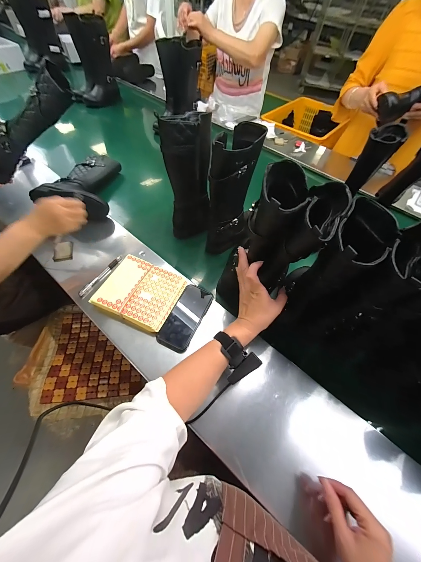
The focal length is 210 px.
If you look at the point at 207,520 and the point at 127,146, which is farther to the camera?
the point at 127,146

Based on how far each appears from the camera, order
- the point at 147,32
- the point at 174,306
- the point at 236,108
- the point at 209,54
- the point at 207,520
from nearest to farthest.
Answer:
the point at 207,520 → the point at 174,306 → the point at 236,108 → the point at 147,32 → the point at 209,54

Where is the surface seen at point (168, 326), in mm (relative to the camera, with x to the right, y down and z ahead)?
(-99, 108, 489)

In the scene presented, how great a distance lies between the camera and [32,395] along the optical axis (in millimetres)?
611

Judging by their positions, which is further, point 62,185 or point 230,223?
point 62,185

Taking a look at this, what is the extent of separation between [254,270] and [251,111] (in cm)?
130.3

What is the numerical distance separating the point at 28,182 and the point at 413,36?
1612mm

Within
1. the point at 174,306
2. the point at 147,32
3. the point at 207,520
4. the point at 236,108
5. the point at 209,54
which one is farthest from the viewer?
the point at 209,54

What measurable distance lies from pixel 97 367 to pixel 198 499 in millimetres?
570

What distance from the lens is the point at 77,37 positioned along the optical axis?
3.395ft

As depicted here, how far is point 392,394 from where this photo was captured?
0.51m

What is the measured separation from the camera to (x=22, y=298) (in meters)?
0.65

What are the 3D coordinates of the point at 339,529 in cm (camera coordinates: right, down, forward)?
(18.8, 36.1, 29.9)

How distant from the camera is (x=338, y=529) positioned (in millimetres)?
299

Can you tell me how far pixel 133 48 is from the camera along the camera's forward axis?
146.0 cm

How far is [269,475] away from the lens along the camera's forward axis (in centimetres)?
71.7

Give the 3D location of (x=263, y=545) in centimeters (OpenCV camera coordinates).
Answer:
(5.2, 26.0, 20.2)

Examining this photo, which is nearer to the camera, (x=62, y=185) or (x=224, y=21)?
(x=62, y=185)

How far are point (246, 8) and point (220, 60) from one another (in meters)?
0.20

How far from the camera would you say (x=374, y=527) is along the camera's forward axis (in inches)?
11.25

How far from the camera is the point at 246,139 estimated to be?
1.645 feet

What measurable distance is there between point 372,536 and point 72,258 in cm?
80.5

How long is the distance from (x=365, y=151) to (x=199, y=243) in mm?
506
